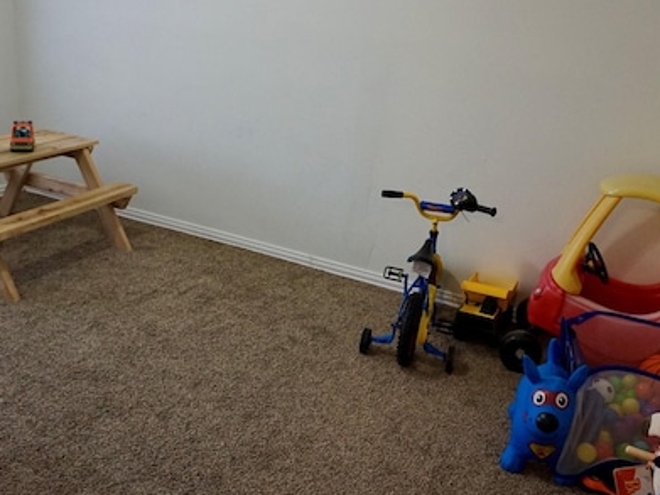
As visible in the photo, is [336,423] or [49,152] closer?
[336,423]

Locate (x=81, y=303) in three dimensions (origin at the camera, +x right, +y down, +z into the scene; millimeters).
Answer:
(-1020, 228, 2943)

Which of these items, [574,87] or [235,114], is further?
[235,114]

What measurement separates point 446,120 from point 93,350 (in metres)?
1.68

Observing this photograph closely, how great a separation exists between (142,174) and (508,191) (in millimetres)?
2000

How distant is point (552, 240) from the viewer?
2939mm

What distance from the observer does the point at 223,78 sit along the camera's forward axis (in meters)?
3.46

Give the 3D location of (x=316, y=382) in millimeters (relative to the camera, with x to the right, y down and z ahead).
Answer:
(-47, 468, 2497)

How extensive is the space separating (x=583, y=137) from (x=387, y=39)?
914 millimetres

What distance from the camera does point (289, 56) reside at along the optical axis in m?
3.26

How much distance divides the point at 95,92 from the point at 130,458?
243 cm

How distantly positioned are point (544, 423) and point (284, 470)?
0.74 metres

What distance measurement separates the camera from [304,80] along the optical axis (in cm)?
326

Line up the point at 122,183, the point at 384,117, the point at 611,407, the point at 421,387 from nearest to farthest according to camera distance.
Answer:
the point at 611,407
the point at 421,387
the point at 384,117
the point at 122,183

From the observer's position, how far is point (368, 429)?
2.26 m

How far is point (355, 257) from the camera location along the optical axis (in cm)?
339

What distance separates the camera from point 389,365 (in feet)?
8.67

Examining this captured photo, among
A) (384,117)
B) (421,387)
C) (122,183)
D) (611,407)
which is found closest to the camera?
(611,407)

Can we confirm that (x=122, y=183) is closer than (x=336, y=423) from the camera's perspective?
No

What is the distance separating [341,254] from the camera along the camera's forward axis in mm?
3417

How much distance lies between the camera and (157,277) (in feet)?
10.6

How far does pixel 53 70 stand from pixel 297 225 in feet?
5.63

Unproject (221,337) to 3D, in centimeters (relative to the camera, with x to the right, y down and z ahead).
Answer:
(-42, 34, 276)
